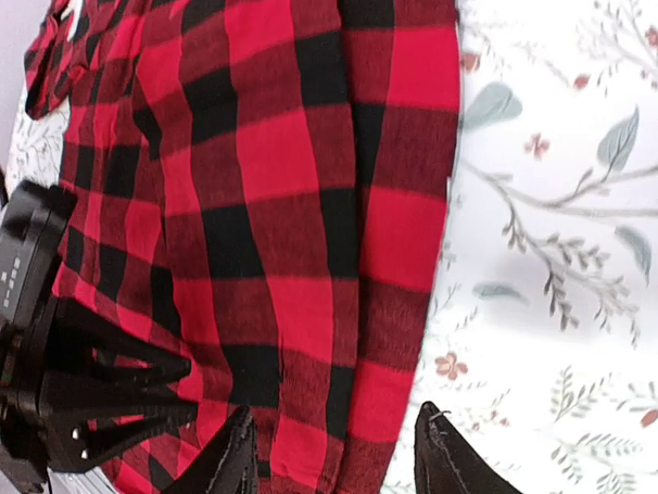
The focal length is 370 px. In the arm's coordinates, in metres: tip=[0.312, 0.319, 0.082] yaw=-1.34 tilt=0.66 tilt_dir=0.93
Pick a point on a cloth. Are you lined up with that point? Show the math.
Cloth: pixel (261, 133)
Going straight down, the gripper lands at: (402, 356)
Gap right in the picture ≈ -0.060 m
Gap up in the picture ≈ 0.103 m
Picture right, in the arm's axes = (cos(yaw), sin(yaw)) = (cos(-1.34), sin(-1.34)) = (0.229, -0.973)
Picture up, in the arm's axes = (-sin(yaw), cos(yaw)) = (0.973, 0.229)
Move = gap right × picture right + gap up × picture up = -0.060 × (0.229, -0.973) + 0.103 × (0.973, 0.229) = (0.086, 0.082) m
Target = tip + move = (0.312, 0.319) + (0.086, 0.082) = (0.398, 0.401) m
Length of the move = √(0.086² + 0.082²) = 0.119 m
Lined up (within 0.02 m)? 0.119 ≥ 0.02, so no
